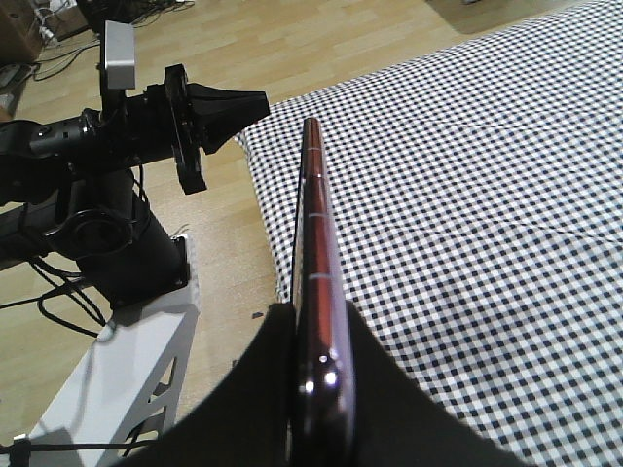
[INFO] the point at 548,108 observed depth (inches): 41
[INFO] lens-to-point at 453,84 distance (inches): 46
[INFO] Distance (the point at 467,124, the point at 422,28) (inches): 59
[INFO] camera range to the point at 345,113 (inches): 47
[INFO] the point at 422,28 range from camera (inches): 93
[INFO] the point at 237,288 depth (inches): 60
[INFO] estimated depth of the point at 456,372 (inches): 28
